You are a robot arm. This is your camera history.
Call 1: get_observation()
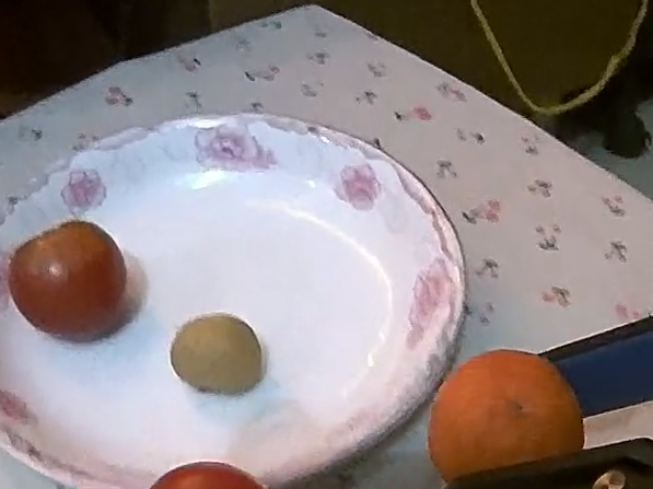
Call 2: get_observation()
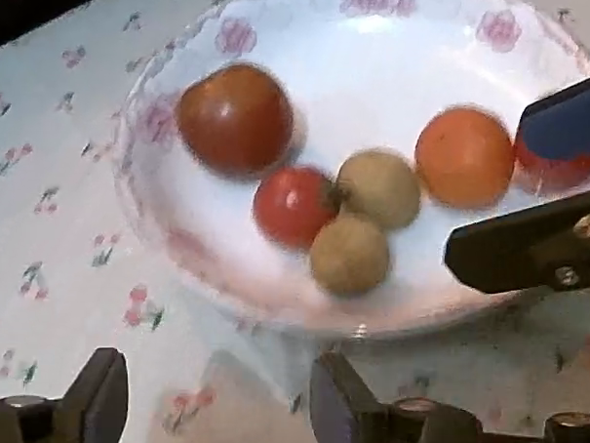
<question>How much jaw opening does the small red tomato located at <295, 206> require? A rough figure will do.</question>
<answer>24 mm.</answer>
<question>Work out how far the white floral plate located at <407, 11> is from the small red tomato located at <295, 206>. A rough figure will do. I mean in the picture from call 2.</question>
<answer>123 mm.</answer>
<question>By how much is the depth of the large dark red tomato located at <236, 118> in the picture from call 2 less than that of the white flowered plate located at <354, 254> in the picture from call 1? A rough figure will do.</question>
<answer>55 mm.</answer>
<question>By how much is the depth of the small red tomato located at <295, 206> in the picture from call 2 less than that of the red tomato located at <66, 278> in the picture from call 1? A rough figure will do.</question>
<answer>42 mm.</answer>
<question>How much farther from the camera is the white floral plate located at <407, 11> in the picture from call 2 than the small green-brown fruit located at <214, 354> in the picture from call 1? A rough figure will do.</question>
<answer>39 mm.</answer>
